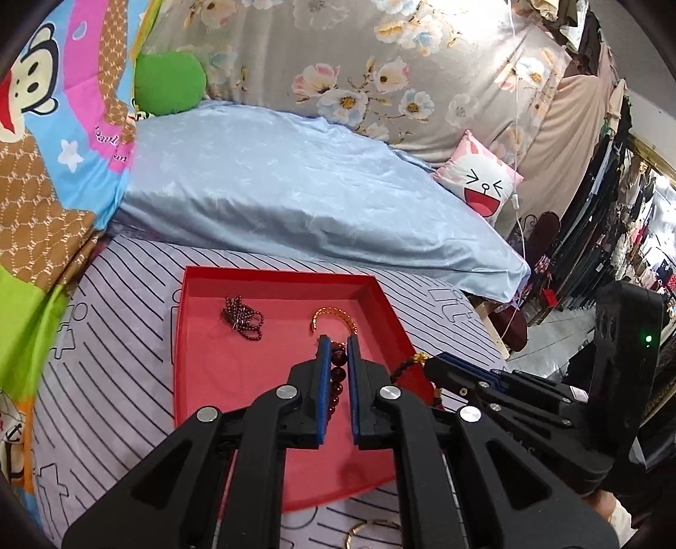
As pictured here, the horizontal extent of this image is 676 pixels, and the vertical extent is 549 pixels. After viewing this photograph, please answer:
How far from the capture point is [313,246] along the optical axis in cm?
48.6

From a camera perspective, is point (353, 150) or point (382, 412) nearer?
point (382, 412)

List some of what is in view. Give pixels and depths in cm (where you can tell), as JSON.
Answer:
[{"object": "gold chain bangle", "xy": [333, 318]}, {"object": "open red tray", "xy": [219, 368], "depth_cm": 22.8}, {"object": "dark red bead bracelet", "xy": [338, 374]}, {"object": "gold hoop", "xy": [368, 531]}, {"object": "dark bead string", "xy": [242, 316]}]

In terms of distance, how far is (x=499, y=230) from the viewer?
1252 mm

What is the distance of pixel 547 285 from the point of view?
2.156 meters

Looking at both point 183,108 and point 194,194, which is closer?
point 194,194

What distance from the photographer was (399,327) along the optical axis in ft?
0.971

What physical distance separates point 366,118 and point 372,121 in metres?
0.036

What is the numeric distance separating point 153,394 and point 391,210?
1.905ft

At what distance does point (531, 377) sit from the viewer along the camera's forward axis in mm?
142

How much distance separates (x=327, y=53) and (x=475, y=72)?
2.317ft

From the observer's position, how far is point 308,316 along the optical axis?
0.320 meters

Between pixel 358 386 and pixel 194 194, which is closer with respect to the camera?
pixel 358 386

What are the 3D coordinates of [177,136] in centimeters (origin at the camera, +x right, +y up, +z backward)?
(-41.8, 36.0, -51.2)

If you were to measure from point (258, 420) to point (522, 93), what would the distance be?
152.7 centimetres

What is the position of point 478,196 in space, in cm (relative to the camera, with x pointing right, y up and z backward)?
(64.0, 35.7, -102.7)

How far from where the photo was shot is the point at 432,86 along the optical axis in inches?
35.79

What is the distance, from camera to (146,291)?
0.251 meters
